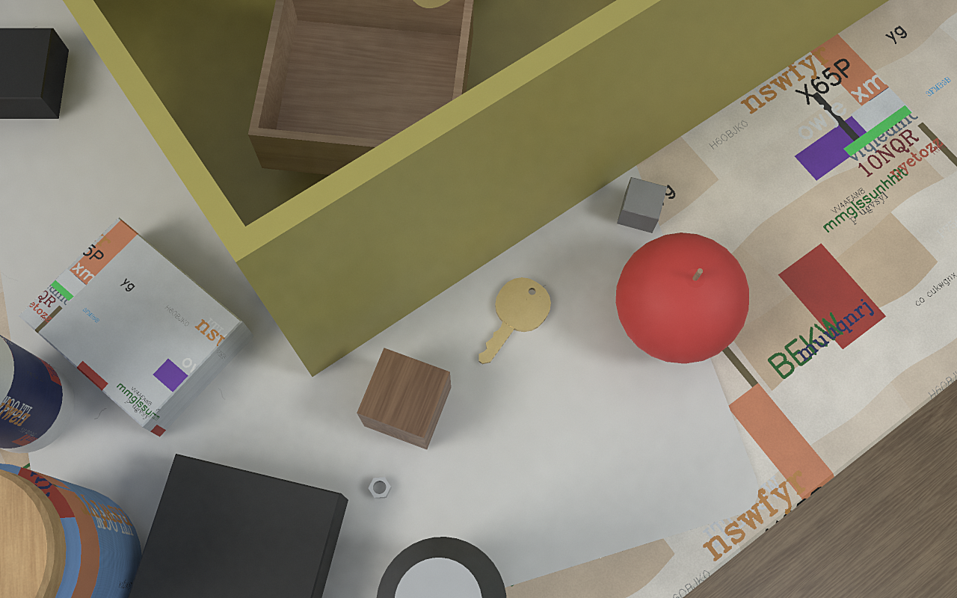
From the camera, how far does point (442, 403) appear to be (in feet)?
1.555

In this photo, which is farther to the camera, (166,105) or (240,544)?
(166,105)

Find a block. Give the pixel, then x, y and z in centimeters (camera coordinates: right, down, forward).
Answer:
(404, 398), at (-3.5, 4.7, 45.4)

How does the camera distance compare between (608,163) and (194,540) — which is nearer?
(194,540)

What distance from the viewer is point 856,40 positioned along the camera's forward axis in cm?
55.9

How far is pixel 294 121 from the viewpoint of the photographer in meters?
0.502

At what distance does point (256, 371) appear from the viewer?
1.615 ft

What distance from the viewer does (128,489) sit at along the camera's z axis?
0.473 meters

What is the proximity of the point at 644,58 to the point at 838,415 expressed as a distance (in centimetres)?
21.5

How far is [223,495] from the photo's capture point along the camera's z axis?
17.47 inches

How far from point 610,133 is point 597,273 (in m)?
0.084

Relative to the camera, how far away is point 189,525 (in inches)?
17.30

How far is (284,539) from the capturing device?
1.437ft

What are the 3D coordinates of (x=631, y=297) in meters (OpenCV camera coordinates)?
(0.073, -0.001, 0.459)

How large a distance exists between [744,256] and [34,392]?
0.362m

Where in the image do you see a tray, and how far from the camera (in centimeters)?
(354,77), 51.2 centimeters

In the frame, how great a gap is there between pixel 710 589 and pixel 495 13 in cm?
101.1

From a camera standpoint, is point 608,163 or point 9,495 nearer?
point 9,495

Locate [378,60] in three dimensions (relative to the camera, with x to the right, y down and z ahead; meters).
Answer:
(-0.054, -0.128, 0.515)
